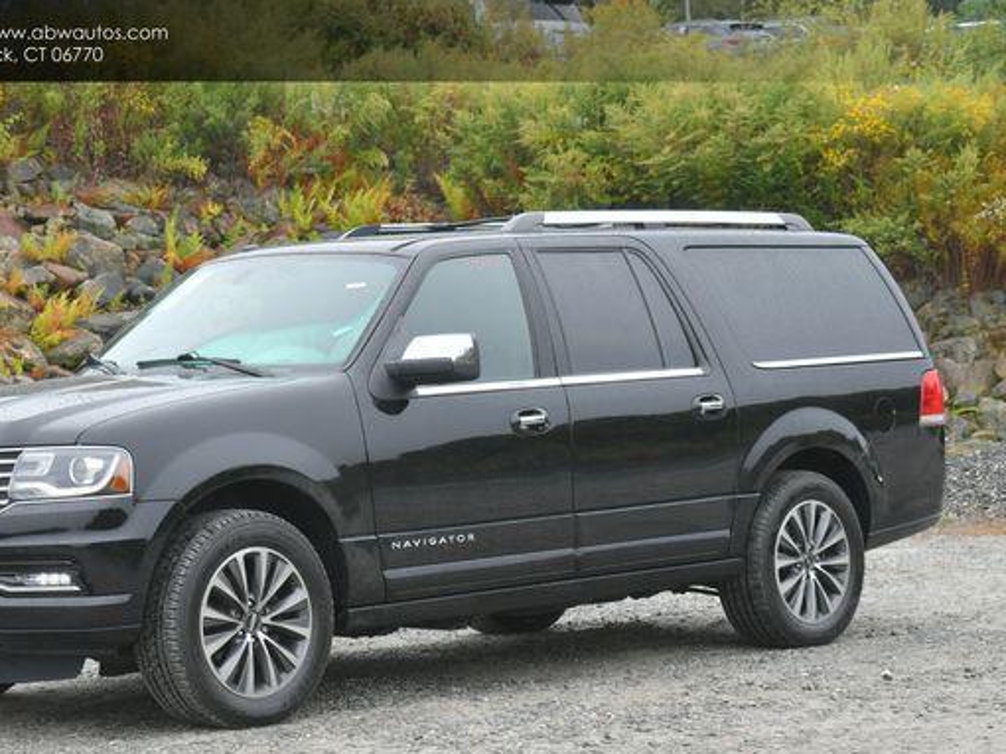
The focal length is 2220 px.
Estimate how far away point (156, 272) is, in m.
19.73
